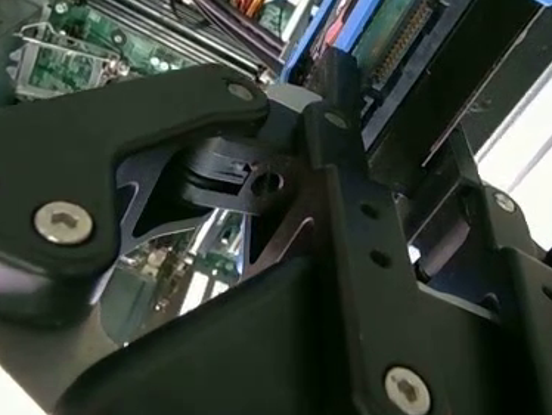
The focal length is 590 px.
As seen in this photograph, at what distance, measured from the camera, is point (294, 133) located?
0.118 m

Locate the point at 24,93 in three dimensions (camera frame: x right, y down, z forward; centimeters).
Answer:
(-18.2, -8.3, 43.5)

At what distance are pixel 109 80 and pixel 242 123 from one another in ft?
1.202

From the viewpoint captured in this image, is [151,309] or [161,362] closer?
[161,362]

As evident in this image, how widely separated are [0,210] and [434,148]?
0.096m

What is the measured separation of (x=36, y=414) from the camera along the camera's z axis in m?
0.066

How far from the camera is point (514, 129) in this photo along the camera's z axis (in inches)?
17.31

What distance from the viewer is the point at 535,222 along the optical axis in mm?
488

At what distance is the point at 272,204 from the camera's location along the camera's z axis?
112 mm

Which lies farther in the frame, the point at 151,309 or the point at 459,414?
the point at 151,309

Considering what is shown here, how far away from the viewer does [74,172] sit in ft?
0.256

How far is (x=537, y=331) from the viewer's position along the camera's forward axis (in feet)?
0.268

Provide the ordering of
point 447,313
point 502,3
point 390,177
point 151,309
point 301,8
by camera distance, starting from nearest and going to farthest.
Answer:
point 447,313, point 502,3, point 390,177, point 301,8, point 151,309

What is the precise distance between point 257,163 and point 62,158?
0.143 ft

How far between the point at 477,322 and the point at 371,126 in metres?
0.060

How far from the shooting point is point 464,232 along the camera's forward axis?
0.120 m

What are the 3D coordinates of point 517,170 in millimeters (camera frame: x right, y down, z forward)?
(198, -30, 461)

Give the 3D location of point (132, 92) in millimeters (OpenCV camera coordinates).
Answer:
(-23, -19, 97)

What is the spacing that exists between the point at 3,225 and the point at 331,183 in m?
0.046

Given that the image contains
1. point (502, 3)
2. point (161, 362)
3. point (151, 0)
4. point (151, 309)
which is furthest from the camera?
point (151, 309)

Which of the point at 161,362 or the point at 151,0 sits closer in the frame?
the point at 161,362

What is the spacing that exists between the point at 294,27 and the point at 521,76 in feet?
0.346

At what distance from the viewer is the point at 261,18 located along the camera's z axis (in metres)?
0.343
